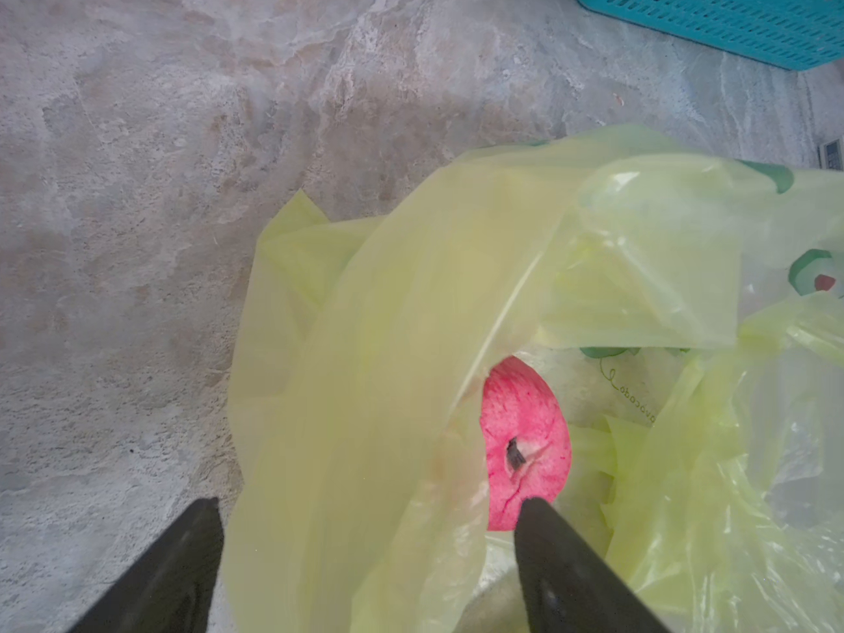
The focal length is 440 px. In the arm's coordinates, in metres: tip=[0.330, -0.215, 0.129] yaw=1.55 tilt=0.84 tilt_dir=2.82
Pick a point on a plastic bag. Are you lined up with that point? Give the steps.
Plastic bag: pixel (742, 426)
Going straight down, the gripper lands at: (294, 461)
Gap right in the picture ≈ 0.191 m
Gap up in the picture ≈ 0.014 m
Picture right, in the arm's axes = (cos(yaw), sin(yaw)) = (cos(1.55), sin(1.55)) = (0.021, 1.000)
Picture up, in the arm's axes = (-sin(yaw), cos(yaw)) = (-1.000, 0.021)
Move = gap right × picture right + gap up × picture up = 0.191 × (0.021, 1.000) + 0.014 × (-1.000, 0.021) = (-0.010, 0.191) m
Target = tip + move = (0.330, -0.215) + (-0.010, 0.191) = (0.320, -0.024) m
Distance to move = √((-0.010)² + 0.191²) = 0.191 m
Lined up (within 0.02 m)? 0.191 ≥ 0.02, so no
